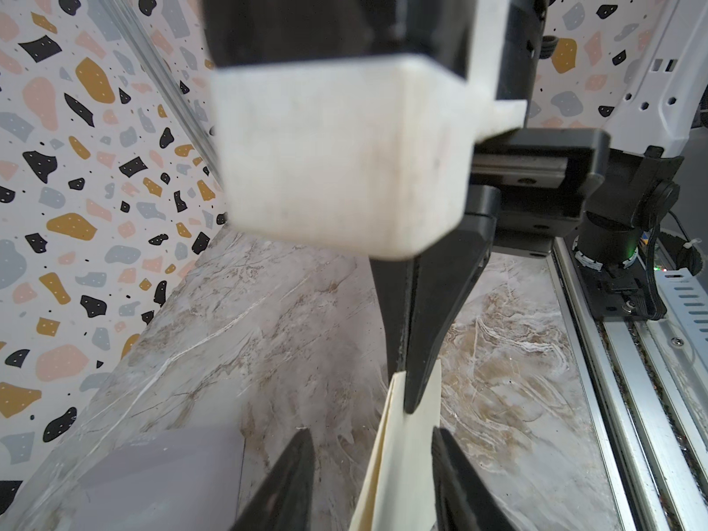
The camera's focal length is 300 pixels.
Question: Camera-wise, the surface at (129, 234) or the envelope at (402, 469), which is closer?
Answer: The envelope at (402, 469)

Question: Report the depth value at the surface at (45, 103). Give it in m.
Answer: Approx. 0.515 m

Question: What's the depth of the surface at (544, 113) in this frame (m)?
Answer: Approx. 0.571 m

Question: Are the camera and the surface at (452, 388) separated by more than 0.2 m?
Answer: Yes

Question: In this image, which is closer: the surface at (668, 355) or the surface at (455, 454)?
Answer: The surface at (455, 454)

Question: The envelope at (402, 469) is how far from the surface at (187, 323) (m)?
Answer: Approx. 0.548 m

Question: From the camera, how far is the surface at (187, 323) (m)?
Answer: Approx. 0.561 m

